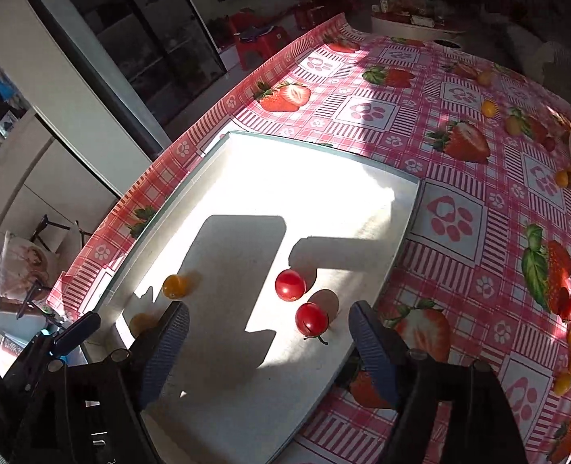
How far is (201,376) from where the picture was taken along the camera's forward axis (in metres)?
0.163

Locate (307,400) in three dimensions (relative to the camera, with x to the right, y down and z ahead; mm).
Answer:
(17, 114, 140)

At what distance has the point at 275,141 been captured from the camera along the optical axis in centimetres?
23.4

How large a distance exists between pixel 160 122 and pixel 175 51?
0.584 metres

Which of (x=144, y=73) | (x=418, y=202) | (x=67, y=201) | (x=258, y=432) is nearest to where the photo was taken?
(x=258, y=432)

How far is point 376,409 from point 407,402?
0.109m

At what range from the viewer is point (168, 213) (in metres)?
0.230

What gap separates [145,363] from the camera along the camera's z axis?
0.204 ft

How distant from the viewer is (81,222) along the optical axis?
1.045 meters

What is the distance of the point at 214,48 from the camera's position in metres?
1.585

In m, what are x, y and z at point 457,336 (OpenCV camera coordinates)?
(0.127, 0.074, 0.136)

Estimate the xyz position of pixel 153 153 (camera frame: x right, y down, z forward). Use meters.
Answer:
(-0.757, -0.466, 1.245)

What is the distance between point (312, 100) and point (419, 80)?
18.4 cm

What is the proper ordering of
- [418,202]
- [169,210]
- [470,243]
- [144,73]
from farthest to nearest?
[144,73]
[169,210]
[418,202]
[470,243]

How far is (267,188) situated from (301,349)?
0.152m

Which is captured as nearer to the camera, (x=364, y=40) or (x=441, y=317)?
(x=441, y=317)

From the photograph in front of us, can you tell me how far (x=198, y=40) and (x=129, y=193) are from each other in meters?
1.990

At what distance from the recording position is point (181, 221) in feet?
0.808

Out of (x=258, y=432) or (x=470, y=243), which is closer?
(x=258, y=432)

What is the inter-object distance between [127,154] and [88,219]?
442mm

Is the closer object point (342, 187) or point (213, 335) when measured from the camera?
point (213, 335)

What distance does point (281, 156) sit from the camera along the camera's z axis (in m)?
0.242

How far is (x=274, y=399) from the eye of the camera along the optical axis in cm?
14.5
